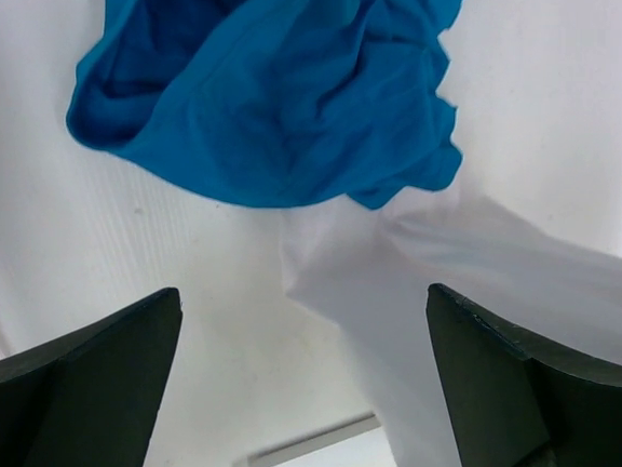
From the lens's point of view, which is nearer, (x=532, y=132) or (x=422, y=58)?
(x=422, y=58)

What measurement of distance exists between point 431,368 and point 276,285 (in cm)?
17.0

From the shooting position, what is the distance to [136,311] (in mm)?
116

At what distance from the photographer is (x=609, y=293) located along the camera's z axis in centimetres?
26.1

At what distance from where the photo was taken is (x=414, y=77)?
0.311 m

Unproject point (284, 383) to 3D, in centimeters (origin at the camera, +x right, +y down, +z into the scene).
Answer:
(-2.6, 14.6, 41.4)

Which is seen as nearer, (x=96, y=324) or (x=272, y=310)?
(x=96, y=324)

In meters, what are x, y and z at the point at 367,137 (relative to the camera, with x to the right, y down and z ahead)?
(0.045, -0.076, 0.341)

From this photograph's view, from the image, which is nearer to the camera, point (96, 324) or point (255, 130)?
point (96, 324)

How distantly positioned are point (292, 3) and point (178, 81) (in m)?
0.083

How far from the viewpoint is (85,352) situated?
0.089 m

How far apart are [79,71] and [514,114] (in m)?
0.397

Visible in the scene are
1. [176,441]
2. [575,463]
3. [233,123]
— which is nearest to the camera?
[575,463]

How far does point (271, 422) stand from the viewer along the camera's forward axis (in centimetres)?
42.0

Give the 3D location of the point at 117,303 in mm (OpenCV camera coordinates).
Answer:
(-153, 55, 338)

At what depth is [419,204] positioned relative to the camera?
0.410 meters

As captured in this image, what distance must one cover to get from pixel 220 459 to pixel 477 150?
1.309 ft

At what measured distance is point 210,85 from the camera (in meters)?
0.268

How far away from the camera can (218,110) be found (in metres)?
0.283

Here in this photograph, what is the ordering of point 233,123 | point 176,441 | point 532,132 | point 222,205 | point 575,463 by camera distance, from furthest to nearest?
point 532,132 > point 176,441 > point 222,205 > point 233,123 > point 575,463

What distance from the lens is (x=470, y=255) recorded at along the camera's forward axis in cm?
33.6

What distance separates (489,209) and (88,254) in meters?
0.378

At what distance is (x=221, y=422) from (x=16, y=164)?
0.274 m
